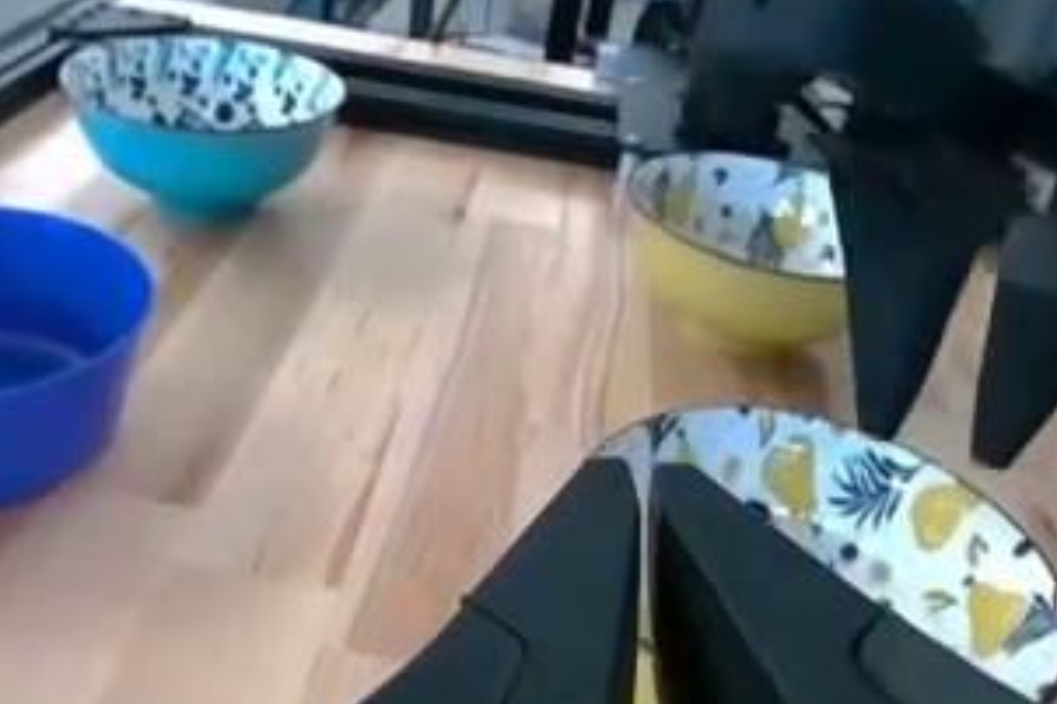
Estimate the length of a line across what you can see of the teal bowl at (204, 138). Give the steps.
Real size ≈ 9.8 cm
Edge pixels: (82, 127), (327, 127)
Apparent size = 327 - 82 = 245 px
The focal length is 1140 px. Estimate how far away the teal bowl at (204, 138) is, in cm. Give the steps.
Depth = focal length * real size / apparent size = 1140 * 9.8 / 245 = 45.6 cm
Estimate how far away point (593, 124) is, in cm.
63.5
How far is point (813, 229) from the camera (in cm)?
49.8
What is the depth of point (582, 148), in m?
0.621
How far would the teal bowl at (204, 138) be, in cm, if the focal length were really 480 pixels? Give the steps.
Depth = focal length * real size / apparent size = 480 * 9.8 / 245 = 19.2 cm
